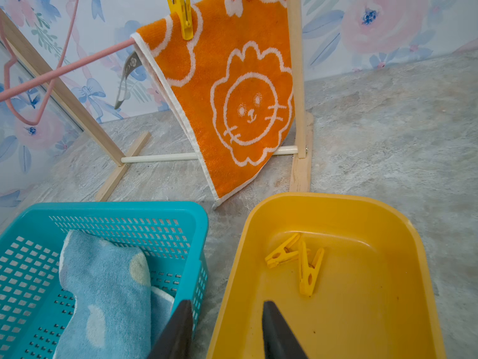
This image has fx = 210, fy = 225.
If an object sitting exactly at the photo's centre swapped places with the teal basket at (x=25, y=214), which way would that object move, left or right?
Left
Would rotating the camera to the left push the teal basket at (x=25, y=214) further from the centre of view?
No
